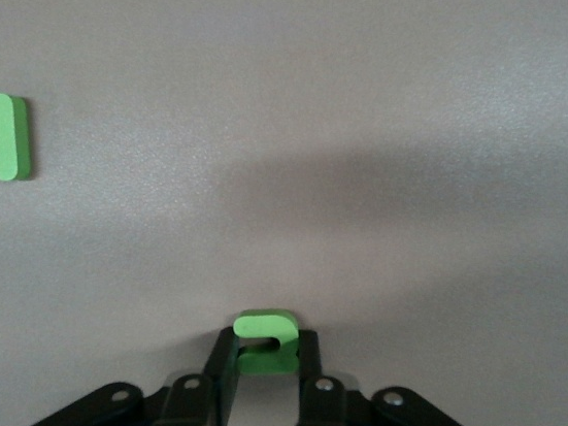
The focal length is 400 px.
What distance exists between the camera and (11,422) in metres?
0.16

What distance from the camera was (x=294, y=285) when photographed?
0.15 meters

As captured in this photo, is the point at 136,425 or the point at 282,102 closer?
the point at 136,425

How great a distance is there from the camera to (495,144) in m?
0.15

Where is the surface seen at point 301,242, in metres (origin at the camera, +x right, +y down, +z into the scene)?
(0.007, 0.011, 0.153)

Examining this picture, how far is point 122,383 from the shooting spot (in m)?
0.12

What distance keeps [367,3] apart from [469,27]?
3.9 centimetres

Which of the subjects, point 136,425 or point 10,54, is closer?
point 136,425

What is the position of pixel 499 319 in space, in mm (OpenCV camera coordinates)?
(85, 42, 154)

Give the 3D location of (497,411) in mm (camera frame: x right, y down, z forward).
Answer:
(86, 79, 157)

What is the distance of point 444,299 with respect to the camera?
15.3cm

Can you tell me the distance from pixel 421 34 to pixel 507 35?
0.03 meters

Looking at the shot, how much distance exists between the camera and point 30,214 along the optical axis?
15.4 centimetres

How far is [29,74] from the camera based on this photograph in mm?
150

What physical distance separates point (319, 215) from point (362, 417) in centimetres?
7.0

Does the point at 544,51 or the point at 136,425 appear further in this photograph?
the point at 544,51

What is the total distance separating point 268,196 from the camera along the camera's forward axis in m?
0.15

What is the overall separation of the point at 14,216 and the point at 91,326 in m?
0.05

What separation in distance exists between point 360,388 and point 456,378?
38mm

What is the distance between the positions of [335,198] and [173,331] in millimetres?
81

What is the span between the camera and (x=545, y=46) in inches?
5.70
